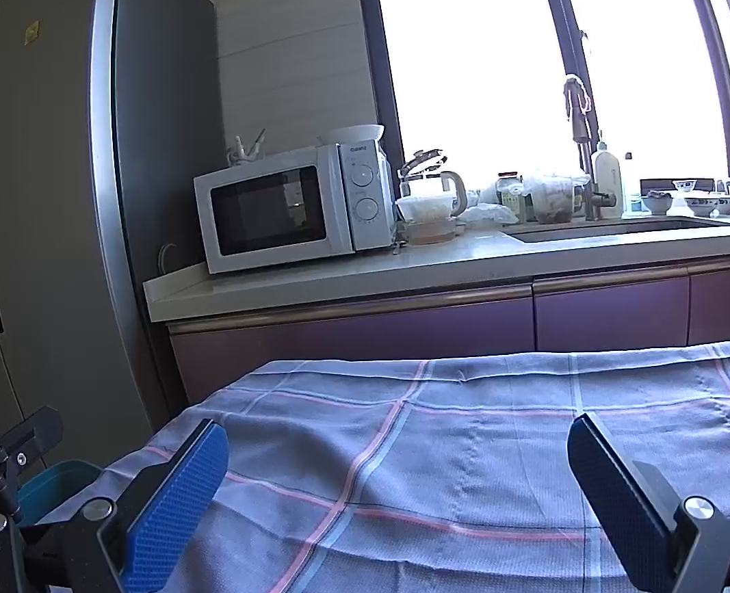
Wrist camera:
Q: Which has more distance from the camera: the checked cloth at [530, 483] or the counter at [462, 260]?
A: counter
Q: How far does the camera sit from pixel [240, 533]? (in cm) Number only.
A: 24.5
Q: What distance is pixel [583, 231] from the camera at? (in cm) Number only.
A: 103.2
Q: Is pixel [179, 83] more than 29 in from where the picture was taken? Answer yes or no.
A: Yes
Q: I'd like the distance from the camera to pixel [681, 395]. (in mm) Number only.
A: 296
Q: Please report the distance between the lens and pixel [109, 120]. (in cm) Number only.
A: 69.5
